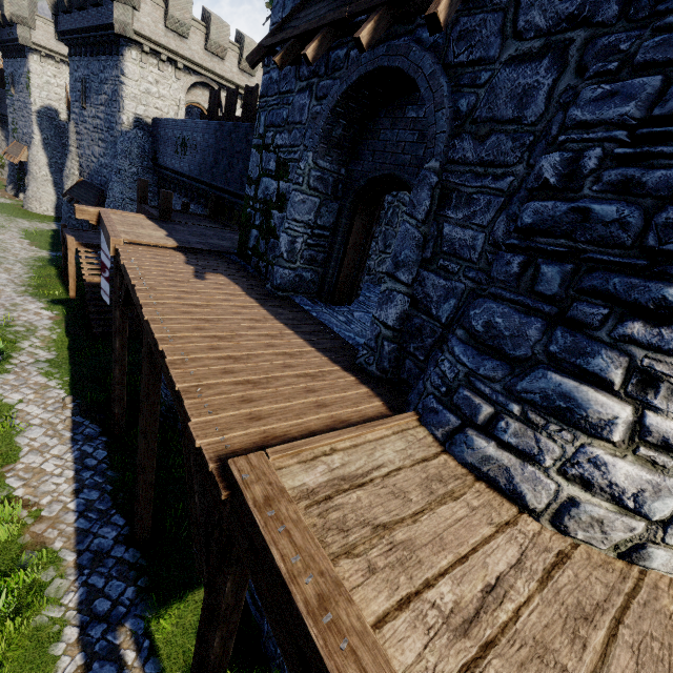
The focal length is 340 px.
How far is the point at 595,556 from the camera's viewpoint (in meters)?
2.76

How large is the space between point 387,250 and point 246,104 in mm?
10027

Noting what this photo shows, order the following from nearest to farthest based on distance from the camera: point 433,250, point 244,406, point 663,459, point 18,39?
point 663,459, point 244,406, point 433,250, point 18,39

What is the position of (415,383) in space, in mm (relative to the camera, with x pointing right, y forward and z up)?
(1124, 4766, -663)

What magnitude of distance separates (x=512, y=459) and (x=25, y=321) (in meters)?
19.1

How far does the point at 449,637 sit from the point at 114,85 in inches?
1142

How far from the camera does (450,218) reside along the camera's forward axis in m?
4.26

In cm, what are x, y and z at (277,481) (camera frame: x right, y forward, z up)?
(-46, 259, -111)

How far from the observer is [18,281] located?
60.6ft

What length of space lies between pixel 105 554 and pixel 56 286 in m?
17.5

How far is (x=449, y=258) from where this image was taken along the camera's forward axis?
4.29 metres

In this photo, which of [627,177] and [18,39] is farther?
[18,39]

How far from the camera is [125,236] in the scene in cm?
847

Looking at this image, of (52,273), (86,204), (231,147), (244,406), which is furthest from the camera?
(86,204)

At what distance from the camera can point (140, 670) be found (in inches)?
227

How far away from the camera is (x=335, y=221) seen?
7.36 meters

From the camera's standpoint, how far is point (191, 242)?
9719mm

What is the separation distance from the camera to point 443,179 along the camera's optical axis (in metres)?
4.32

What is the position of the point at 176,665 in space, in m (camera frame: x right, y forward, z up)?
(-2.84, 5.96, -5.82)

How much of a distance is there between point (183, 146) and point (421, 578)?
21.3 m

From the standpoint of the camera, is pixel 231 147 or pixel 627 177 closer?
pixel 627 177

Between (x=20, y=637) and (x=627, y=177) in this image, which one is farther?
(x=20, y=637)

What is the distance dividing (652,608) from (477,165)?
14.1 ft
